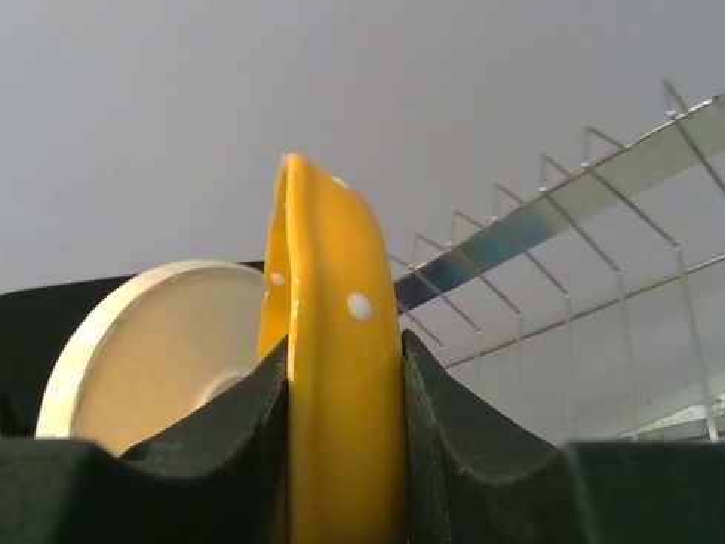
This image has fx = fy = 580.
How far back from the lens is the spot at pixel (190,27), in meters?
It's roughly 0.423 m from the lens.

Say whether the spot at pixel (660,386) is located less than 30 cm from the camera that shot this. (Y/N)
N

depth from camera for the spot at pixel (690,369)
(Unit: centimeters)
Approximately 58.9 cm.

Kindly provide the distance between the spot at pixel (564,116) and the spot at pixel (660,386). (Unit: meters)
Straight line: 0.338 m.

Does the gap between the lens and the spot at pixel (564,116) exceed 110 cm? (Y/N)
N

